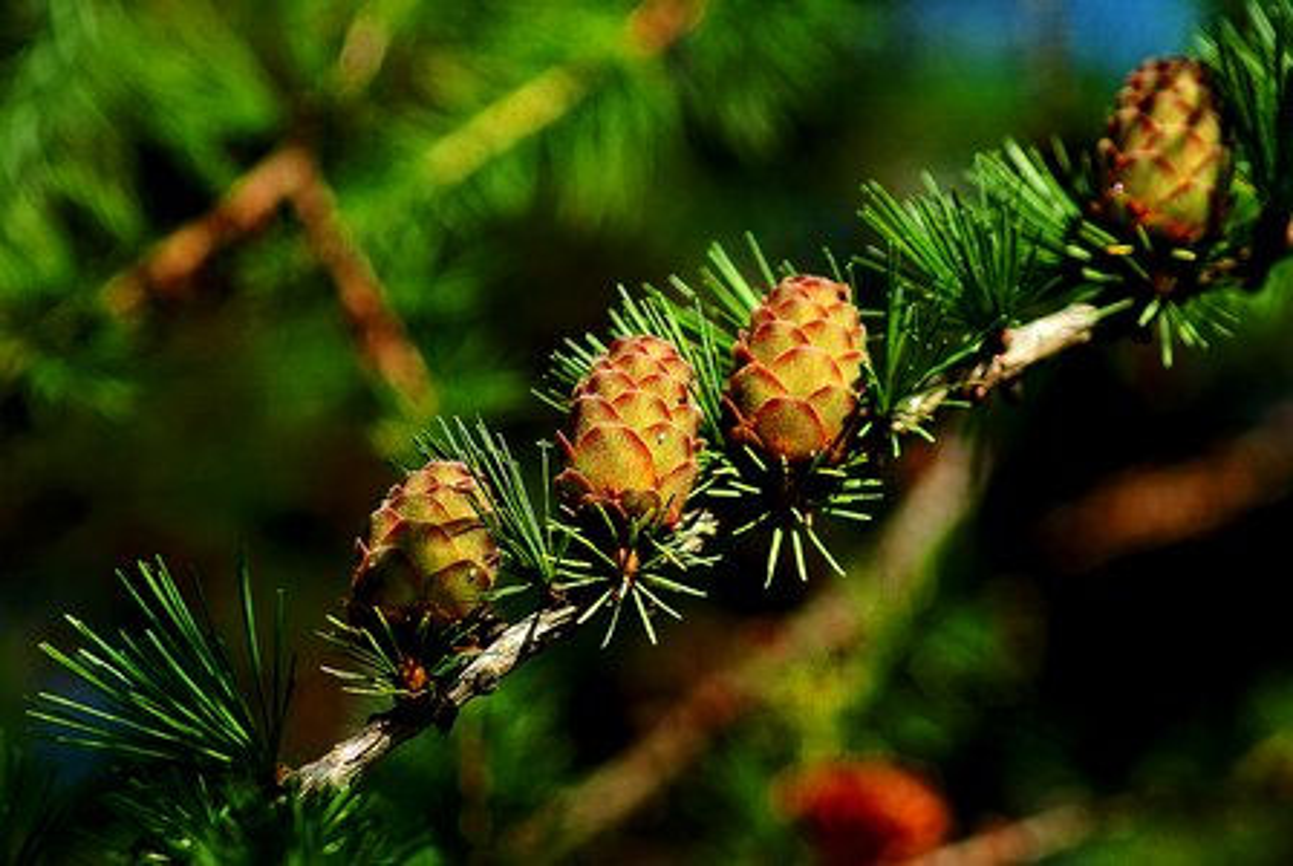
Taking depth into account, the pine cone @ column 633, row 434 and the point at column 1158, row 258 are 0.098 m apart.
The real-world distance between the point at column 959, row 391 and the point at column 1127, row 220 is approximately 0.041 m.
From the look of it, the pine cone @ column 633, row 434 is 0.310 m from the camera.
The depth at the point at column 1158, row 258 is 0.348 m.
